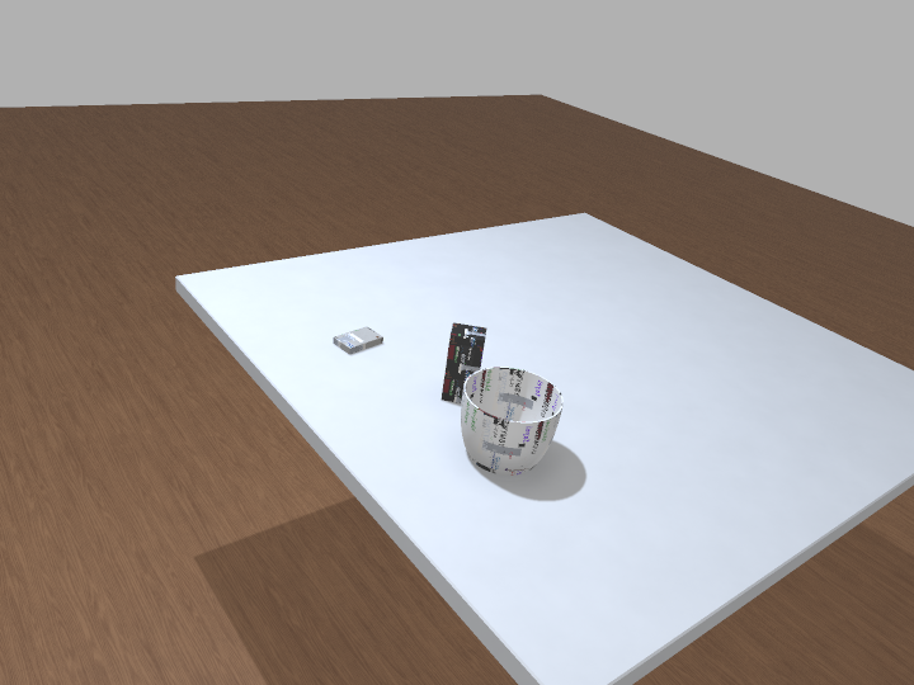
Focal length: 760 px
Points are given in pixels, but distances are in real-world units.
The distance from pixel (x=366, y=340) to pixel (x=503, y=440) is 0.338 m.
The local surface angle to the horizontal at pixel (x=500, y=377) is 89°.
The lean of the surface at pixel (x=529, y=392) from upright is 3°.
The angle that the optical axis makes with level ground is 29°.
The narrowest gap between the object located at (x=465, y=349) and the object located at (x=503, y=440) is 0.043 m.
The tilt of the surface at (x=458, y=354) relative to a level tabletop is 90°.
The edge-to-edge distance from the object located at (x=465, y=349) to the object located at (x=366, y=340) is 0.139 m.
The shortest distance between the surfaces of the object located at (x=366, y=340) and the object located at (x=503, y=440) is 0.235 m.
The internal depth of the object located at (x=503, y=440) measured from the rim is 0.083 m.
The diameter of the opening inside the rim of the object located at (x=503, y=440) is 0.116 m.
